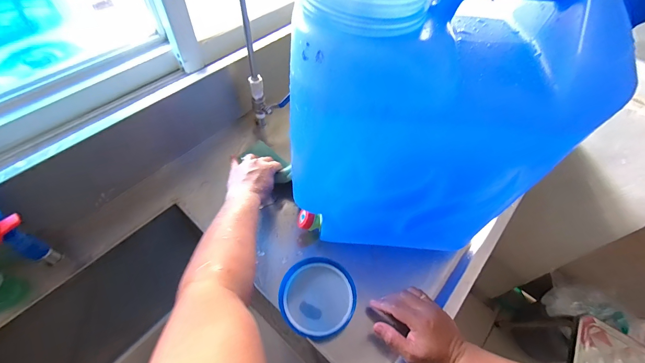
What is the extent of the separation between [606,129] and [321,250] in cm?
73.4

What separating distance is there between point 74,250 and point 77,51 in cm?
42.3

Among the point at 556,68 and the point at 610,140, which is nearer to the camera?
the point at 556,68

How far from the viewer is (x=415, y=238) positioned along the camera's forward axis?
0.485 metres

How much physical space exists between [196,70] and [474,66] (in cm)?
52.9

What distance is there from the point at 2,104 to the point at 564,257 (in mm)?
1491

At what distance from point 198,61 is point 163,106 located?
0.143 meters

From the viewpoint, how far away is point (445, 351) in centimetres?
40.9

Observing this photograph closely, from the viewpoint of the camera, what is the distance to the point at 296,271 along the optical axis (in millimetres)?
509

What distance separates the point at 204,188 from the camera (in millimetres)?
618

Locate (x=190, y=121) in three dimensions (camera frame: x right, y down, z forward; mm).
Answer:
(-314, -142, 710)

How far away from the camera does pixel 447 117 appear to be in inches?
11.21

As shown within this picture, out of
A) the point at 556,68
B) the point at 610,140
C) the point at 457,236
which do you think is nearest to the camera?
the point at 556,68

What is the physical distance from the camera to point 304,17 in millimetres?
257

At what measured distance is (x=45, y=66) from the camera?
610mm

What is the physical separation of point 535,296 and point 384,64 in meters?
1.568

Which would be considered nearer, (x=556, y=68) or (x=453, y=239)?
(x=556, y=68)

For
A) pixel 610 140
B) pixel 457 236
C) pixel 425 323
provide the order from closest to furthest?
1. pixel 425 323
2. pixel 457 236
3. pixel 610 140

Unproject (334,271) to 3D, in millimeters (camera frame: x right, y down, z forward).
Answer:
(20, 155, 515)

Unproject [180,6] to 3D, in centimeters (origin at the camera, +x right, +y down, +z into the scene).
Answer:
(-24.7, -30.4, 51.7)

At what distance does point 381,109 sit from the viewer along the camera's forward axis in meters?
0.272

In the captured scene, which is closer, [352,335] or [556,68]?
[556,68]

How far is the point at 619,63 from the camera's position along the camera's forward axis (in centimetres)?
25.7
